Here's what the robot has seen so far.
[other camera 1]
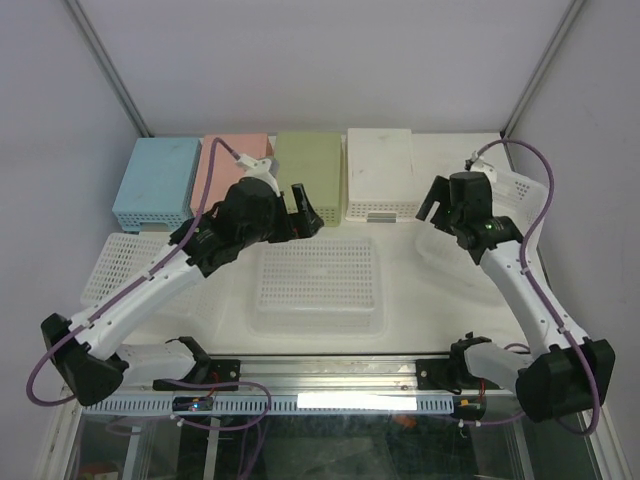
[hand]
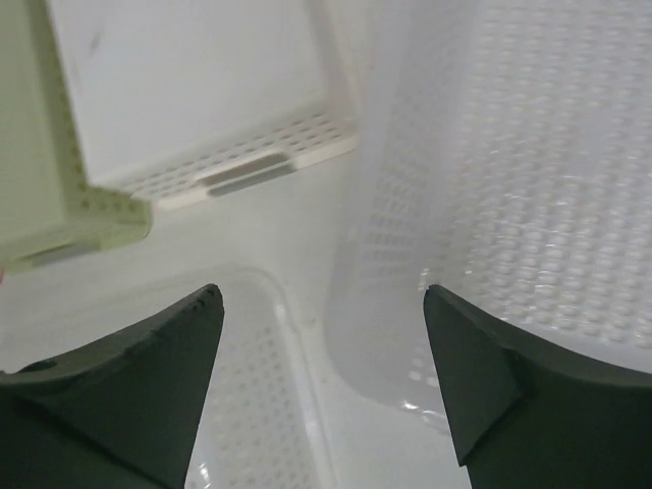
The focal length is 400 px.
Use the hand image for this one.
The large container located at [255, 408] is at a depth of 34.7 centimetres.
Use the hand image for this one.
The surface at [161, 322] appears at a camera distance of 10.4 centimetres.
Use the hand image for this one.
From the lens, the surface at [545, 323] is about 28.1 centimetres away.
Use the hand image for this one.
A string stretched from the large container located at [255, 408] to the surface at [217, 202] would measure 18.5 centimetres.
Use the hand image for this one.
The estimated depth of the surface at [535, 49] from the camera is 27.2 centimetres.
